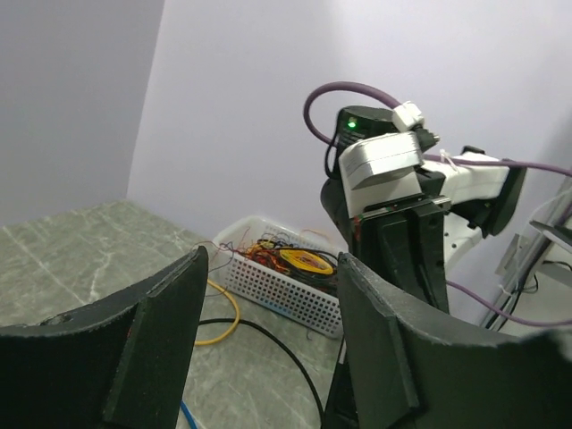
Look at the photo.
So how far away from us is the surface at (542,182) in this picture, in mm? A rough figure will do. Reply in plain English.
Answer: The surface at (542,182) appears at a camera distance of 752 mm.
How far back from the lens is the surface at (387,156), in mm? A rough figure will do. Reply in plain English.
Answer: The image puts the surface at (387,156) at a depth of 220 mm.
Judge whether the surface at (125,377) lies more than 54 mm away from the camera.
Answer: yep
